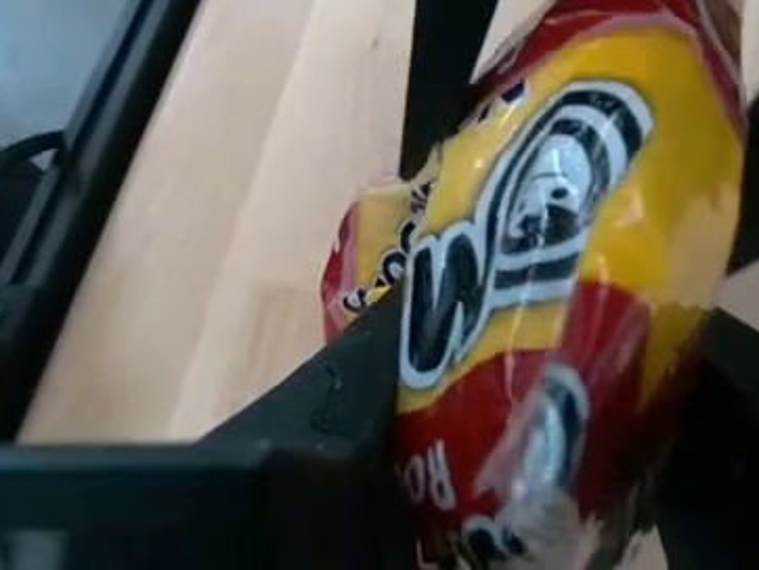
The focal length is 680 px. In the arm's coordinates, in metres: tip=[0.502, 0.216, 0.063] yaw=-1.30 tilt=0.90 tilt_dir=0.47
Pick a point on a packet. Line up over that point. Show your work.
Packet: at (571, 235)
Spot straight below the gripper: (509, 307)
Error right in the picture ≈ 0.013 m
Error up in the picture ≈ -0.010 m (as if seen from straight overhead; perspective puts the point's pixel above the landing spot)
Picture right, in the arm's axes = (cos(yaw), sin(yaw)) = (cos(-1.30), sin(-1.30)) = (0.267, -0.964)
Picture up, in the arm's axes = (-sin(yaw), cos(yaw)) = (0.964, 0.267)
Move = error right * picture right + error up * picture up = 0.013 * (0.267, -0.964) + (-0.010) * (0.964, 0.267) = (-0.006, -0.015) m
Target = tip + move = (0.502, 0.216) + (-0.006, -0.015) = (0.496, 0.201) m
Distance to move = sqrt((-0.006)^2 + (-0.015)^2) = 0.016 m
Lined up to begin with (within 0.02 m)? 0.016 < 0.02, so yes
